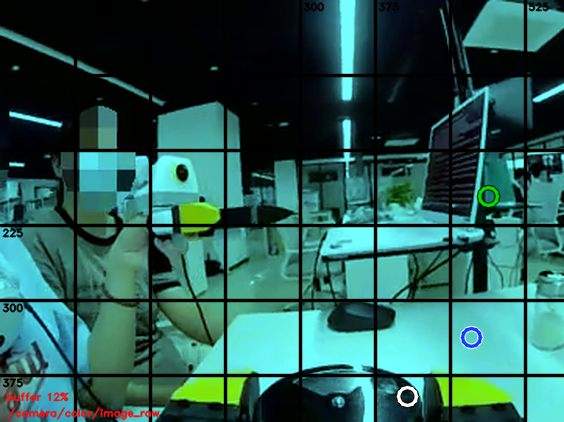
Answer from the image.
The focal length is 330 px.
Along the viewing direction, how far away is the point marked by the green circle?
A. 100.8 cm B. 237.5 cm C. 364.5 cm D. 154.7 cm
D.
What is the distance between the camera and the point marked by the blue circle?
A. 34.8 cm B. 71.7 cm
A.
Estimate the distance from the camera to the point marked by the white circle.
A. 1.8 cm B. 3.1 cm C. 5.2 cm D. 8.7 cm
D.
